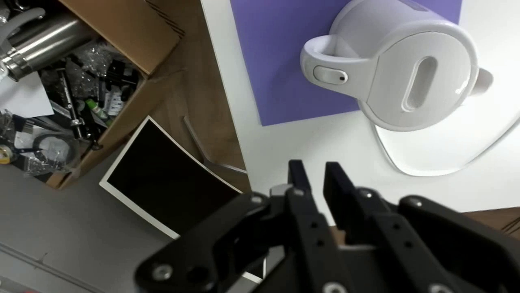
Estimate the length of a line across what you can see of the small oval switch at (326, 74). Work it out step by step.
Real span ≈ 3.8 cm
Edges: (313, 72), (347, 79)
Span in the image = √((347 - 313)² + (79 - 72)²) = 35 px
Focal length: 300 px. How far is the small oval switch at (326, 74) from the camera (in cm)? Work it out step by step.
Depth = focal length · real span / span in the image = 300 · 3.8 / 35 = 32.6 cm
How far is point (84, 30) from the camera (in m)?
0.741
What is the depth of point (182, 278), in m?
0.081
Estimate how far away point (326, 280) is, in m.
0.072
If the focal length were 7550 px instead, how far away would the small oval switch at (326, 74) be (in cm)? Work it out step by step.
Depth = focal length · real span / span in the image = 7550 · 3.8 / 35 = 819.7 cm
